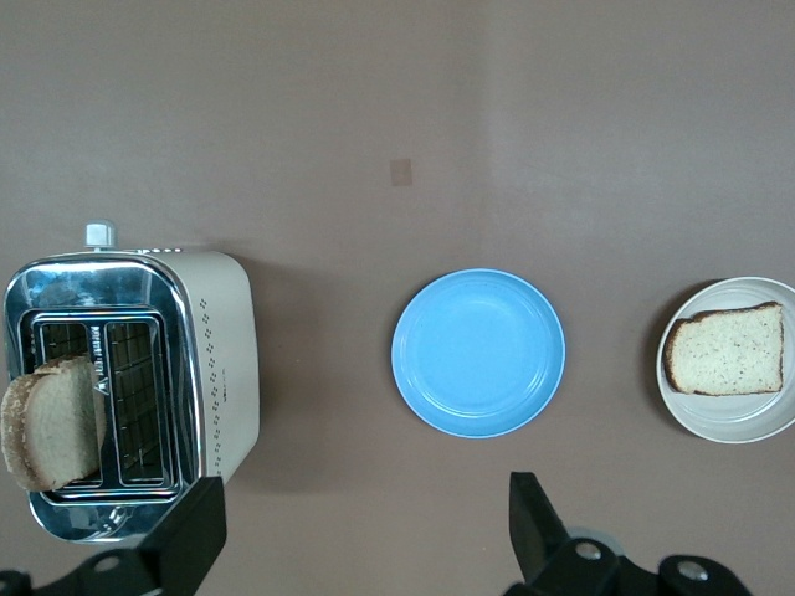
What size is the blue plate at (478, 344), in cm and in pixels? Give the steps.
True size ≈ 19.9 cm
Edges: (391, 353), (564, 353)
Size in pixels = 564 - 391 = 173 px
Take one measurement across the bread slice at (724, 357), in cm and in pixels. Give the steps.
True size ≈ 9.9 cm
Edges: (721, 311), (727, 394)
Size in pixels = sqrt((727 - 721)^2 + (394 - 311)^2) = 83 px
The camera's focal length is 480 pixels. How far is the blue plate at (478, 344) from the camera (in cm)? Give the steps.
Distance from the camera = focal length * true size / size in pixels = 480 * 19.9 / 173 = 55.2 cm
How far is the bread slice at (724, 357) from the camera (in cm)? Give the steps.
Distance from the camera = focal length * true size / size in pixels = 480 * 9.9 / 83 = 57.3 cm
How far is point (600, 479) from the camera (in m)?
0.593
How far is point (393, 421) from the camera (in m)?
0.582
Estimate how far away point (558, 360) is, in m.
0.554
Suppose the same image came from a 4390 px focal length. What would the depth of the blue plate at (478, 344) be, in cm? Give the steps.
Distance from the camera = focal length * true size / size in pixels = 4390 * 19.9 / 173 = 505.0 cm
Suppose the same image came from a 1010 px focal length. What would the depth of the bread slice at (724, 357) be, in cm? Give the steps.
Distance from the camera = focal length * true size / size in pixels = 1010 * 9.9 / 83 = 120.5 cm
